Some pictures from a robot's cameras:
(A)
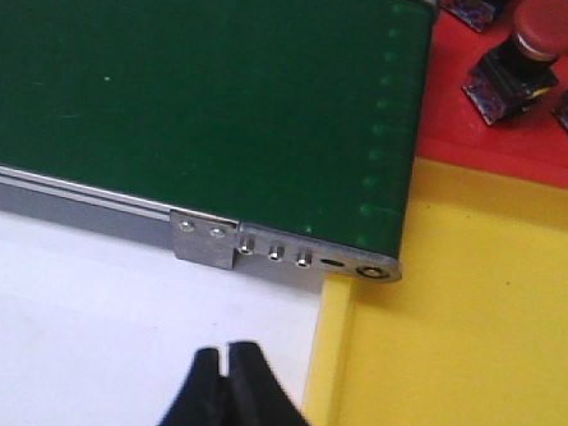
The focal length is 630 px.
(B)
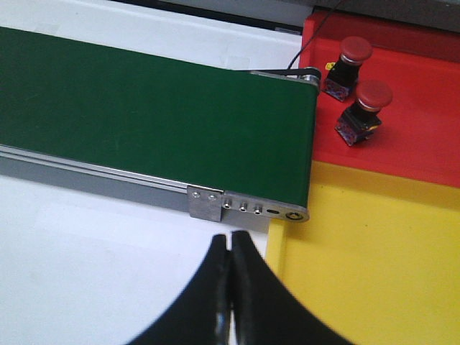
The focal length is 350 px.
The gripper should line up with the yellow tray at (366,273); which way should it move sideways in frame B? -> right
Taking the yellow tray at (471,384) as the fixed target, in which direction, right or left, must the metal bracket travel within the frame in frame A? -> right
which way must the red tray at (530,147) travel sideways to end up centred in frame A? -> left
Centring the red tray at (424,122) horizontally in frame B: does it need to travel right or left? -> left
